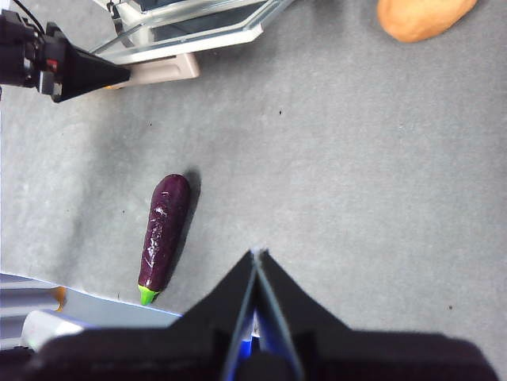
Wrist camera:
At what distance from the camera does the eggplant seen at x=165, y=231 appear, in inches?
17.2 in
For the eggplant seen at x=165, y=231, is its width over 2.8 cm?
Yes
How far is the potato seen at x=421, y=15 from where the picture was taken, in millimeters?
325 mm
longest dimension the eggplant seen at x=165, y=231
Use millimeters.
170 mm
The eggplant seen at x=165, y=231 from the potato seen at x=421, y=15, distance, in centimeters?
35.4 cm
